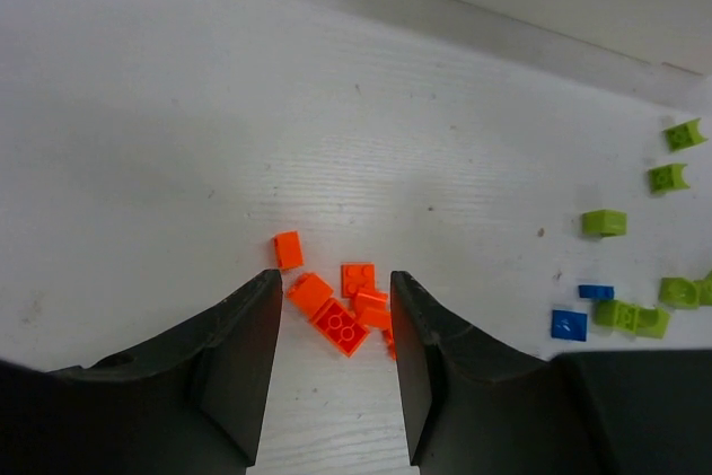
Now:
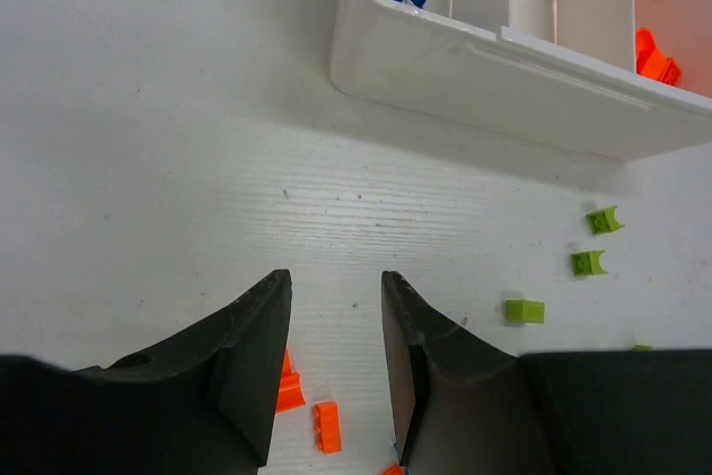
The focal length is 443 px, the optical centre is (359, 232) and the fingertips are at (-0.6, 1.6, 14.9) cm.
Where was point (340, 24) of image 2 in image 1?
out of view
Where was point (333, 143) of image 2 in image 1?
[403, 40]
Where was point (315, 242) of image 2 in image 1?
[389, 140]
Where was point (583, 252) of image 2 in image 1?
[663, 166]
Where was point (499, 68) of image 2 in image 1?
out of view
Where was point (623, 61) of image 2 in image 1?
out of view
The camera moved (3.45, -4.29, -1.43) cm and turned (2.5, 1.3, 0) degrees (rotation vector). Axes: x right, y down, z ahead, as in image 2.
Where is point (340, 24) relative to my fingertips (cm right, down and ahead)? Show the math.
Same point in image 1: out of view, so can't triangulate
Estimated depth ≈ 23.3 cm
Right of the camera = (x - centre x) × depth / focal length = (340 - 359) × 23.3 / 443 = -1.0 cm
Down from the camera = (y - centre y) × depth / focal length = (24 - 232) × 23.3 / 443 = -10.9 cm
Offset = (right, down, depth) - fingertips = (-1.0, -10.9, 23.3) - (-0.6, 1.6, 14.9) = (-0.4, -12.5, 8.4) cm
Would the fingertips close on that exact spot? no
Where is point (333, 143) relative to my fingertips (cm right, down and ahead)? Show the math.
Same point in image 1: (403, 40)
Lens distortion: small
With the camera's turn undone = (403, 40) rotated by (-2.5, -1.3, 0) degrees = (392, 63)
Parallax in y = 63 - 143 = -80 px
Pixels from centre = 63 - 232 = -169 px
Depth = (focal length × move down - pixels from centre × move ahead) / parallax = (443 × (-4.29) - (-169) × (-1.43)) / (-80) = (-1900.47 - 241.67) / (-80) = -2142.14 / (-80) = 26.8 cm
Right of the camera = (x - centre x) × depth / focal length = (333 - 359) × 26.8 / 443 = -1.6 cm
Down from the camera = (y - centre y) × depth / focal length = (143 - 232) × 26.8 / 443 = -5.4 cm
Offset = (right, down, depth) - fingertips = (-1.6, -5.4, 26.8) - (-0.6, 1.6, 14.9) = (-1.0, -7.0, 11.9) cm
Would the fingertips close on that exact spot? no
